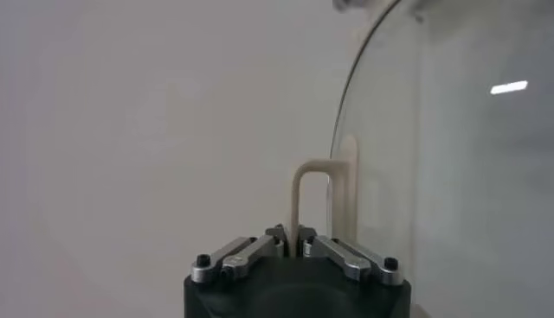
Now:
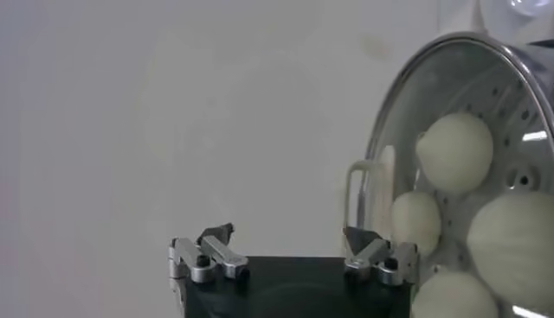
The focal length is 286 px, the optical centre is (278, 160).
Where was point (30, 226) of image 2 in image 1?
[20, 74]
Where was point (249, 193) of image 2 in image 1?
[228, 13]
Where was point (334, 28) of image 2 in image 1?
out of view
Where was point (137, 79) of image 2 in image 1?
out of view
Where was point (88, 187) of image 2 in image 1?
[67, 28]
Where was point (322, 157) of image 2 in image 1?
out of view
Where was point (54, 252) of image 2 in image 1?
[48, 97]
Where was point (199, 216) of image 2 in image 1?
[181, 42]
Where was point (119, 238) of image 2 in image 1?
[108, 75]
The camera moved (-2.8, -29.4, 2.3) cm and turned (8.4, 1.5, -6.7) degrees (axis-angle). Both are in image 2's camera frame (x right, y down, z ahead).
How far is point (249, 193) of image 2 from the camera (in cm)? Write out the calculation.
In image 1: (228, 13)
Lens distortion: small
Without the rotation = (228, 13) rotated by (-8.4, -1.5, 6.7) degrees = (238, 57)
Parallax in y = 57 - 193 = -136 px
Pixels from centre = 57 - 160 = -103 px
Depth = (focal length * move down - pixels from centre * move ahead) / parallax = (286 * (-29.4) - (-103) * 2.3) / (-136) = (-8408.4 - (-236.9)) / (-136) = -8171.5 / (-136) = 60.1 cm
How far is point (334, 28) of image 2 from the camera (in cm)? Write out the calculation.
In image 1: out of view, so can't triangulate
Depth by eye ≈ 62.0 cm
